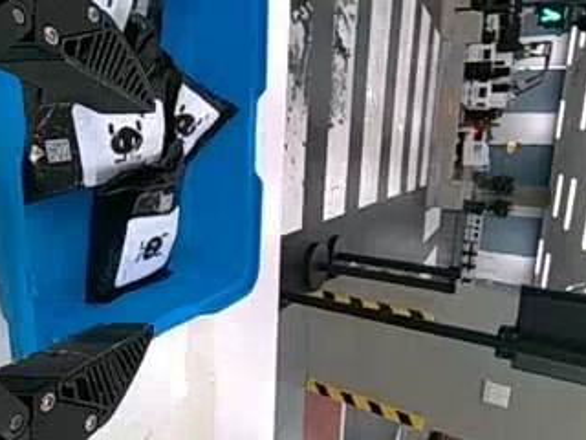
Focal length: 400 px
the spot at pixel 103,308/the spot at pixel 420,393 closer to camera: the spot at pixel 103,308
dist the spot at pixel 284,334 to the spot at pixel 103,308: 2.2 m
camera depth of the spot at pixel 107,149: 0.3 m
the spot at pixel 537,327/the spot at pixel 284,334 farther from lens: the spot at pixel 284,334
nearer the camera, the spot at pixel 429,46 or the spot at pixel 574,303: the spot at pixel 574,303
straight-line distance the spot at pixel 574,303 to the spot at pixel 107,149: 1.6 m
